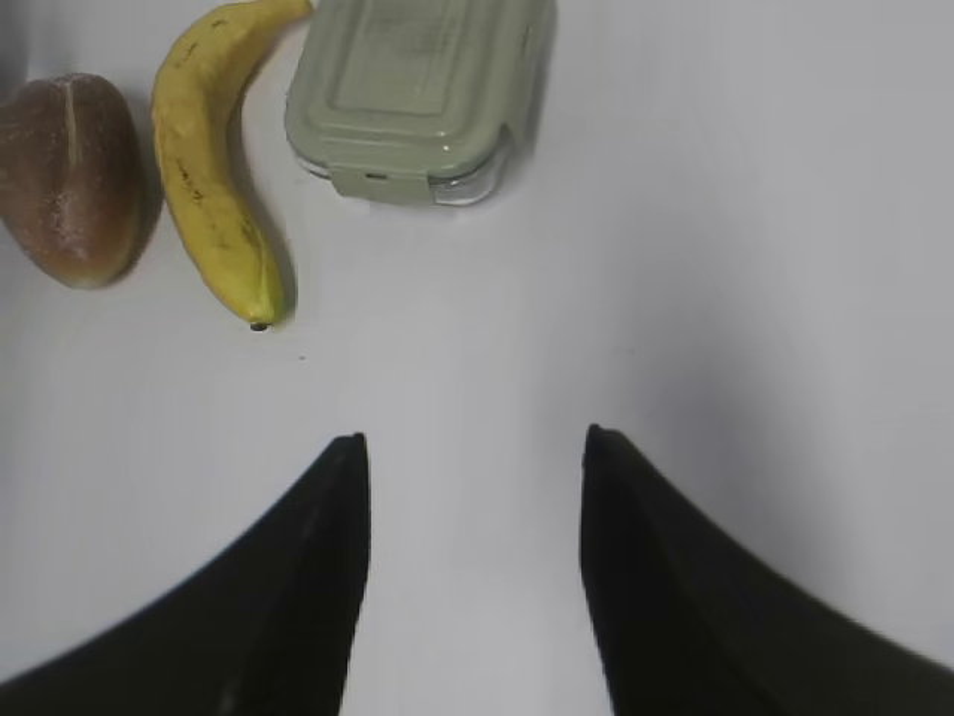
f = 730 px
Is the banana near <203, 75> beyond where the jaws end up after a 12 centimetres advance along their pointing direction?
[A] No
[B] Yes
B
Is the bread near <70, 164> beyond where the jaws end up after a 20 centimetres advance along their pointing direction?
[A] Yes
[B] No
A
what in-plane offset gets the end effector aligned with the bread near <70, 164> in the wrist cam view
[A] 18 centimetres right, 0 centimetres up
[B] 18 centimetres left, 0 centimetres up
B
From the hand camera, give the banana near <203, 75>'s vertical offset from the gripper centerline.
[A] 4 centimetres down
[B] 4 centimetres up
B
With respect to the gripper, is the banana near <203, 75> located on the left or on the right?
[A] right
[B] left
B
